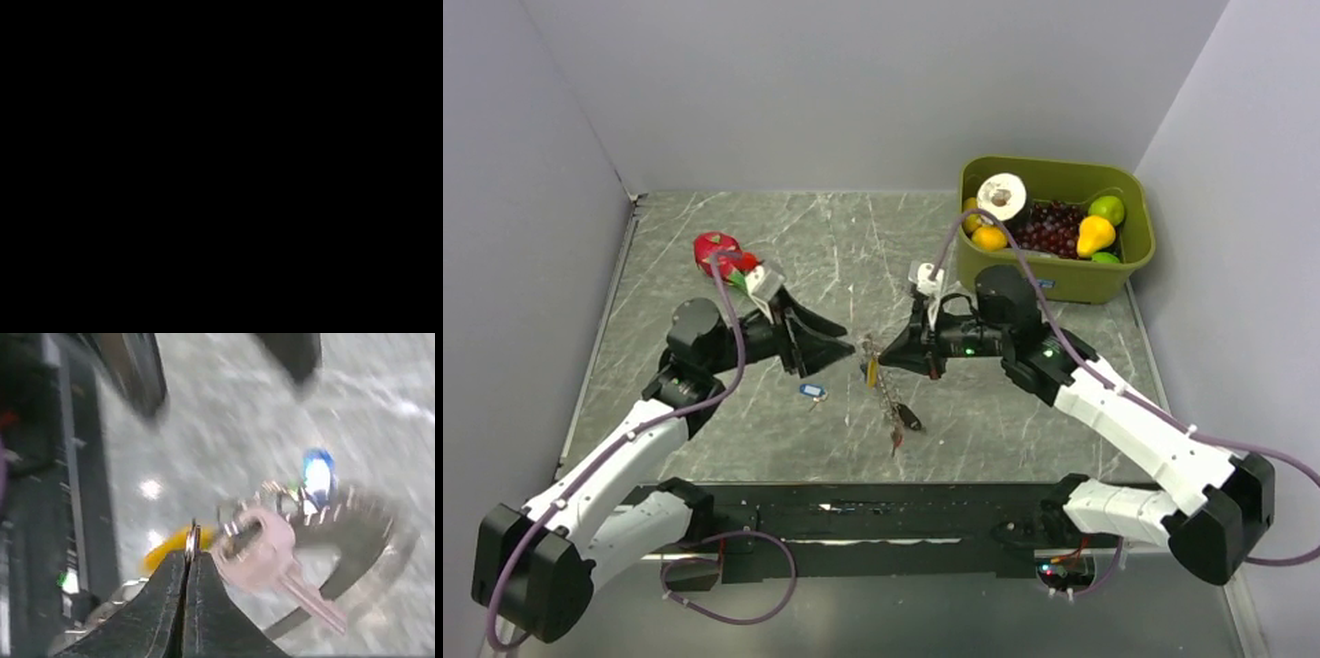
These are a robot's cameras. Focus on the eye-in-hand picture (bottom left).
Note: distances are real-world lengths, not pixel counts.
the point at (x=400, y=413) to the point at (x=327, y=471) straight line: 8.0 centimeters
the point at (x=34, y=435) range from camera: 48.6 centimeters
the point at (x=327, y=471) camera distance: 42.9 centimeters
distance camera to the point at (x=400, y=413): 43.7 centimeters
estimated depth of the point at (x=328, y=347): 47.5 centimeters
